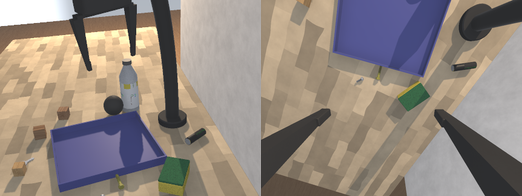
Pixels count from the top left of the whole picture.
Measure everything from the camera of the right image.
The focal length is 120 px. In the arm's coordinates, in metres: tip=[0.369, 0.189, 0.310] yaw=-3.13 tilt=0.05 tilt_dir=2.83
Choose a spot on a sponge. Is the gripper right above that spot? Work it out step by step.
Sponge: pixel (413, 96)
Going straight down, the gripper lands at: (385, 69)
Error right in the picture ~ 0.085 m
Error up in the picture ~ -0.079 m
Picture right, in the arm's axes = (cos(yaw), sin(yaw)) = (cos(-3.13), sin(-3.13)) = (-1.000, -0.012)
Picture up, in the arm's axes = (-sin(yaw), cos(yaw)) = (0.012, -1.000)
Move = error right * picture right + error up * picture up = 0.085 * (-1.000, -0.012) + (-0.079) * (0.012, -1.000) = (-0.086, 0.078) m
Target = tip + move = (0.369, 0.189) + (-0.086, 0.078) = (0.283, 0.267) m
Distance to move = sqrt((-0.086)**2 + 0.078**2) = 0.116 m
Lined up (within 0.02 m)? 0.116 >= 0.02, so no
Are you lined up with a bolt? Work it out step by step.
Bolt: pixel (378, 73)
Going straight down, the gripper lands at: (385, 69)
Error right in the picture ~ -0.022 m
Error up in the picture ~ -0.012 m
Picture right, in the arm's axes = (cos(yaw), sin(yaw)) = (cos(-3.13), sin(-3.13)) = (-1.000, -0.012)
Picture up, in the arm's axes = (-sin(yaw), cos(yaw)) = (0.012, -1.000)
Move = error right * picture right + error up * picture up = -0.022 * (-1.000, -0.012) + (-0.012) * (0.012, -1.000) = (0.022, 0.012) m
Target = tip + move = (0.369, 0.189) + (0.022, 0.012) = (0.391, 0.201) m
Distance to move = sqrt(0.022**2 + 0.012**2) = 0.025 m
Lined up (within 0.02 m)? 0.025 >= 0.02, so no
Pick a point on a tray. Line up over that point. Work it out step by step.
Tray: pixel (389, 31)
Going straight down, the gripper lands at: (385, 69)
Error right in the picture ~ 0.014 m
Error up in the picture ~ 0.106 m
Picture right, in the arm's axes = (cos(yaw), sin(yaw)) = (cos(-3.13), sin(-3.13)) = (-1.000, -0.012)
Picture up, in the arm's axes = (-sin(yaw), cos(yaw)) = (0.012, -1.000)
Move = error right * picture right + error up * picture up = 0.014 * (-1.000, -0.012) + 0.106 * (0.012, -1.000) = (-0.013, -0.106) m
Target = tip + move = (0.369, 0.189) + (-0.013, -0.106) = (0.356, 0.083) m
Distance to move = sqrt((-0.013)**2 + (-0.106)**2) = 0.107 m
Lined up already (within 0.02 m)? 0.107 >= 0.02, so no
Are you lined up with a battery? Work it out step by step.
Battery: pixel (463, 66)
Going straight down, the gripper lands at: (385, 69)
Error right in the picture ~ 0.240 m
Error up in the picture ~ 0.009 m
Picture right, in the arm's axes = (cos(yaw), sin(yaw)) = (cos(-3.13), sin(-3.13)) = (-1.000, -0.012)
Picture up, in the arm's axes = (-sin(yaw), cos(yaw)) = (0.012, -1.000)
Move = error right * picture right + error up * picture up = 0.240 * (-1.000, -0.012) + 0.009 * (0.012, -1.000) = (-0.240, -0.012) m
Target = tip + move = (0.369, 0.189) + (-0.240, -0.012) = (0.129, 0.177) m
Distance to move = sqrt((-0.240)**2 + (-0.012)**2) = 0.240 m
Lined up (within 0.02 m)? 0.240 >= 0.02, so no
